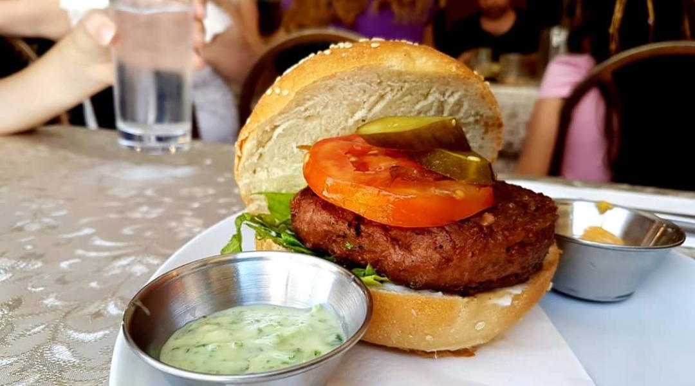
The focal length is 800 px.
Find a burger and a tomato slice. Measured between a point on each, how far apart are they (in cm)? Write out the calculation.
Burger: pixel (398, 193), depth ≈ 28.0 cm
Tomato slice: pixel (389, 185), depth ≈ 28.5 cm
Offset in the image plane ≈ 0.4 cm
Depth offset = 28.5 - 28.0 = 0.5 cm
Straight-line distance = √(offset in the image plane² + depth offset²) = √(0.4² + 0.5²) = 0.6 cm
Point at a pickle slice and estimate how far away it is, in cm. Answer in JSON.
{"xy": [416, 133], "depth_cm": 30.0}
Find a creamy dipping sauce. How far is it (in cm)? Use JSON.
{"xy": [253, 339], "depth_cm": 25.3}
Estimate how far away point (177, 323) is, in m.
0.265
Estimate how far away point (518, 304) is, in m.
0.293
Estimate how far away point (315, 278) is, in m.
0.282
